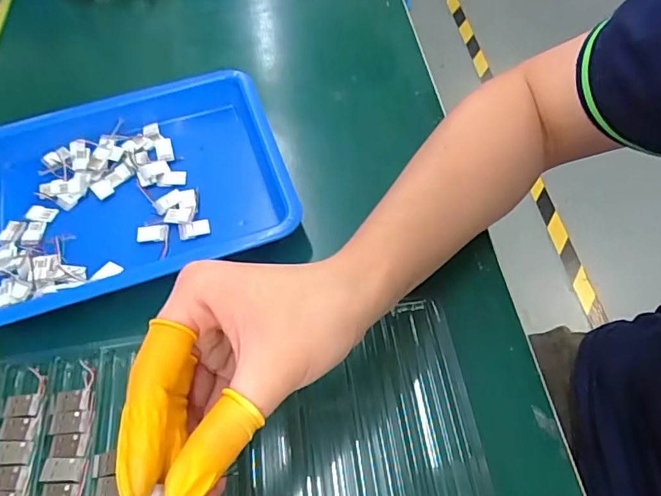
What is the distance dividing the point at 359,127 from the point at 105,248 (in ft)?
0.69

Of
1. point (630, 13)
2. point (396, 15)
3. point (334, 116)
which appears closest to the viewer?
point (630, 13)

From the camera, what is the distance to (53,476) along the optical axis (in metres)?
0.26

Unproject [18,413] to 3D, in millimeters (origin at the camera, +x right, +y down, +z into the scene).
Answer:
(-173, 93, 281)

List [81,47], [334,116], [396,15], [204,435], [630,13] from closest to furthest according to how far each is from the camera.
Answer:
[204,435] < [630,13] < [334,116] < [396,15] < [81,47]

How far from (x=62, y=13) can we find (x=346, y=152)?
361 millimetres

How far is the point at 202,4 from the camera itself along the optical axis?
0.52 metres

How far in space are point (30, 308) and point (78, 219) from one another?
0.08 meters

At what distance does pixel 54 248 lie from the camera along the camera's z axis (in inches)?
13.59

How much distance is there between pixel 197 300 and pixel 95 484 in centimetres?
14.1

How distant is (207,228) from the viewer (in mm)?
346

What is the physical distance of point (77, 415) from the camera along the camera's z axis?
278mm

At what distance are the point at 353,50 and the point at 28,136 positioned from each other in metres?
0.27

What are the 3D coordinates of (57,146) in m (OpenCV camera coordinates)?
(-0.210, -0.078, 0.398)

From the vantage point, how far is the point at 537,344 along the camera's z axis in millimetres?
482

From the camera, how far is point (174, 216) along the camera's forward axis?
0.35 metres

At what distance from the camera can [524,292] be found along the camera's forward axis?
117.6 cm

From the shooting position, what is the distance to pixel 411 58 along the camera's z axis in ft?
1.40

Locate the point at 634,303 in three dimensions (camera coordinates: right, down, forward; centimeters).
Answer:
(69.5, 12.6, 108.7)

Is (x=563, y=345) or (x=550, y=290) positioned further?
(x=550, y=290)

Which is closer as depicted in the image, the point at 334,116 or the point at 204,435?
the point at 204,435

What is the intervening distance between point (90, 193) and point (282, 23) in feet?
0.77

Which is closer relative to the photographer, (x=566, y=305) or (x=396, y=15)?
(x=396, y=15)
